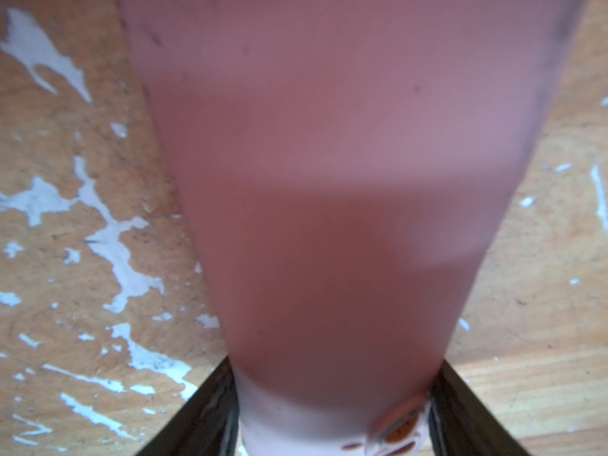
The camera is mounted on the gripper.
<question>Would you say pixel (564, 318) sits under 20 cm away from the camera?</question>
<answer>yes</answer>
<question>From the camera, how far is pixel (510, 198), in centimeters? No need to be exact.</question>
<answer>6 cm</answer>
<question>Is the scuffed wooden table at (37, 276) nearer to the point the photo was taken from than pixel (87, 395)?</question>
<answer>yes</answer>
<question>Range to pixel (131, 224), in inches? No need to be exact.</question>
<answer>3 in</answer>
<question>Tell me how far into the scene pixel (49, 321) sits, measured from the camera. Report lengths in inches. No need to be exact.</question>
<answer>4 in</answer>
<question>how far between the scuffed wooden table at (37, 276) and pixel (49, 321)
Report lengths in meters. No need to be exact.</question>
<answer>0.02 m</answer>
